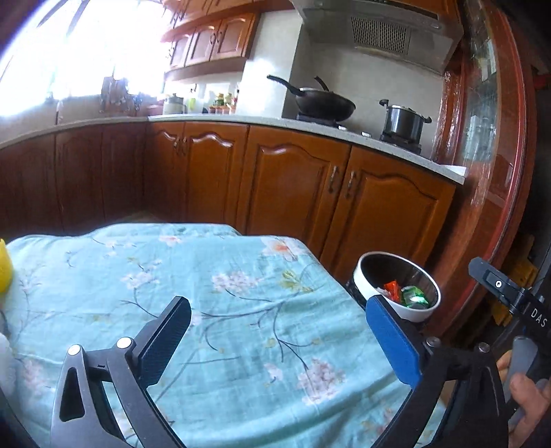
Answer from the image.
<question>Is the flowered turquoise tablecloth at (206, 292) further away from the camera than the wok at (322, 101)? True or false?</question>
<answer>false</answer>
<question>distance from camera to the round white-rimmed trash bin at (367, 264)? In millimeters, please.</question>
<answer>468</answer>
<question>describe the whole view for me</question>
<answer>A kitchen with dark reddish-brown wooden cabinets and a grey counter, with a black pan and a steel pot near the range hood. In front is a table with a light blue floral cloth, and a round white-rimmed bin holding a few red and green items sits at its far right edge. Black gripper fingers show at the bottom, and part of a hand is visible at the lower right.</answer>
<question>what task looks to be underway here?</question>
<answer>Possibly putting items into the bin</answer>
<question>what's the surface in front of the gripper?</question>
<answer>It's a table covered with a light blue, flower-patterned cloth.</answer>
<question>The spot at pixel (251, 217) is how far from the camera? In millimeters, please.</question>
<answer>1058</answer>
